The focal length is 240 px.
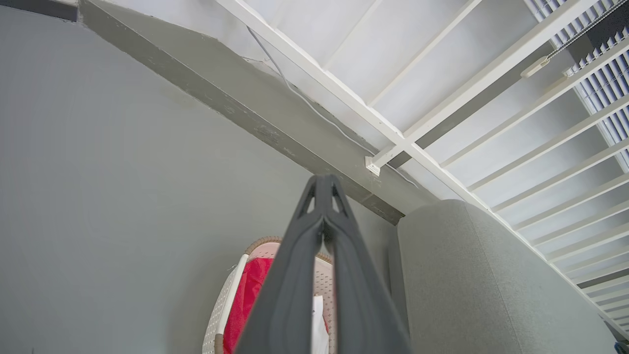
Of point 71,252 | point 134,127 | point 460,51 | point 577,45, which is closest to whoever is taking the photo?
point 71,252

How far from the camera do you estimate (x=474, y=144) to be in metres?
0.866

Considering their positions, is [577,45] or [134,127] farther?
[577,45]

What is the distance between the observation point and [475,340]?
17.15 inches

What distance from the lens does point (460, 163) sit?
1115mm

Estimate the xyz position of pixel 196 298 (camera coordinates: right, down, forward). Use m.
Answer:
(-0.214, 0.235, 0.427)

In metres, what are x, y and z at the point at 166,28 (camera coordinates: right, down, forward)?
(-0.435, -0.414, 0.686)

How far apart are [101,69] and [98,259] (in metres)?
0.468

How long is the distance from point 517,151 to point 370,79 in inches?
29.49

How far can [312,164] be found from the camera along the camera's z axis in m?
0.811

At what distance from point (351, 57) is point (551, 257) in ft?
4.623

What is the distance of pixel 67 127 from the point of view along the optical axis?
44.8 cm

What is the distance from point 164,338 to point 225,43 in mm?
863

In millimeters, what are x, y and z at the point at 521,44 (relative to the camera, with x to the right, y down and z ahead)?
(574, -346, 637)

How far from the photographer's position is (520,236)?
1123mm

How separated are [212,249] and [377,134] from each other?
34.10 inches

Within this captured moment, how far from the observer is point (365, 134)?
1126 mm

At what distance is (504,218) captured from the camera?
1.112 m

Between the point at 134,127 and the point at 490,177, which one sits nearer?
the point at 134,127

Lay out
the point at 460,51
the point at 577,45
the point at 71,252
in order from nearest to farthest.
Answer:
the point at 71,252, the point at 577,45, the point at 460,51

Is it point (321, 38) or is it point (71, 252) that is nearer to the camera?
point (71, 252)

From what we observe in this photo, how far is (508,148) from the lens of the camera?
3.456 ft

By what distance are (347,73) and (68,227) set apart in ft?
3.129
